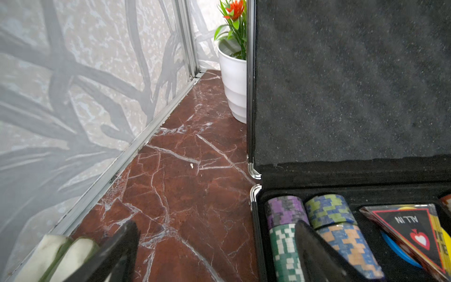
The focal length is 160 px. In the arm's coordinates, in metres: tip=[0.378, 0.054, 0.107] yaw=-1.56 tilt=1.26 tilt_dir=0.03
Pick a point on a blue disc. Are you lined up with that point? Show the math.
Blue disc: pixel (393, 246)
Going straight down, the gripper lands at: (228, 262)
Error right in the image ≈ 0.161 m
Error up in the image ≈ 0.008 m
Image right, in the arm's axes = (cos(yaw), sin(yaw)) = (cos(-1.56), sin(-1.56)) = (0.011, -1.000)
Image up, in the arm's axes = (-sin(yaw), cos(yaw)) = (1.000, 0.011)
Move = error right × image right + error up × image up = 0.161 × (0.011, -1.000) + 0.008 × (1.000, 0.011) = (0.010, -0.161) m
Target = tip + move = (0.378, 0.054) + (0.010, -0.161) = (0.388, -0.107) m
Distance to move = √(0.010² + (-0.161)²) = 0.161 m
Lined up (within 0.02 m)? 0.161 ≥ 0.02, so no
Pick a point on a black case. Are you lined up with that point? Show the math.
Black case: pixel (350, 64)
Going straight down, the gripper lands at: (228, 262)
Error right in the image ≈ 0.121 m
Error up in the image ≈ 0.123 m
Image right, in the arm's axes = (cos(yaw), sin(yaw)) = (cos(-1.56), sin(-1.56)) = (0.011, -1.000)
Image up, in the arm's axes = (-sin(yaw), cos(yaw)) = (1.000, 0.011)
Move = error right × image right + error up × image up = 0.121 × (0.011, -1.000) + 0.123 × (1.000, 0.011) = (0.124, -0.120) m
Target = tip + move = (0.378, 0.054) + (0.124, -0.120) = (0.502, -0.066) m
Distance to move = √(0.124² + (-0.120)²) = 0.173 m
Lined up (within 0.02 m)? 0.173 ≥ 0.02, so no
